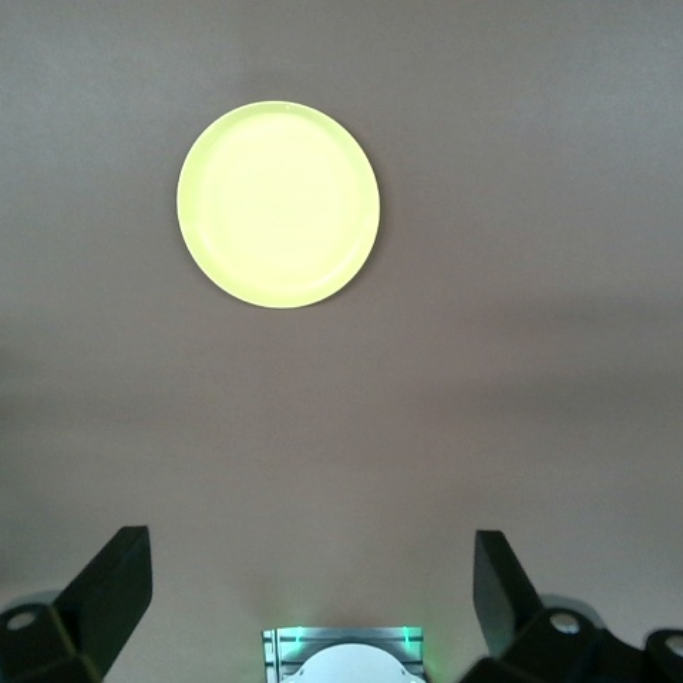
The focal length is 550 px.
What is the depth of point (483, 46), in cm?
47.8
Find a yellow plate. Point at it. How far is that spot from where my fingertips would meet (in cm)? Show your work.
Where the fingertips would meet: pixel (318, 544), depth ≈ 16.4 cm
Yellow plate: pixel (276, 185), depth ≈ 50.9 cm
Ahead = object depth − fingertip depth = 50.9 − 16.4 = 34.5 cm
Right of the fingertips ≈ -6.2 cm
Down from the fingertips ≈ -20.6 cm
Total distance = √(ahead² + right² + down²) = √(34.5² + (-6.2)² + (-20.6)²) = 40.7 cm
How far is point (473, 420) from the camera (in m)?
0.585
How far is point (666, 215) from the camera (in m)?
0.521
